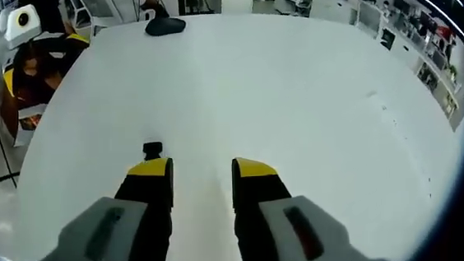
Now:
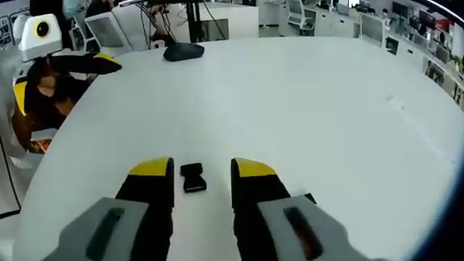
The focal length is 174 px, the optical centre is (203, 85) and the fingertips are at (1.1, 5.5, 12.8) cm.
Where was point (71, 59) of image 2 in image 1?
[50, 41]
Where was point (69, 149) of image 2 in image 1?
[57, 134]
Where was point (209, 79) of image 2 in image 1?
[194, 59]
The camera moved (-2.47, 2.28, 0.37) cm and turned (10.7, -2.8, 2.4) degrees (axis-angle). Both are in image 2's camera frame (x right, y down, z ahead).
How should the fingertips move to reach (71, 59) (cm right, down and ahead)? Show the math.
Match in image 1: (50, 41)
Lens distortion: too large to triangulate
Estimated depth ~ 21.5 cm
Right of the camera ~ -20.9 cm
Down from the camera ~ -4.0 cm
From the fingertips = (right, down, depth) - fingertips = (-20.9, -4.0, 21.5) - (1.1, 5.5, 12.8) = (-22.0, -9.5, 8.7) cm
Would the fingertips close on that exact spot? no
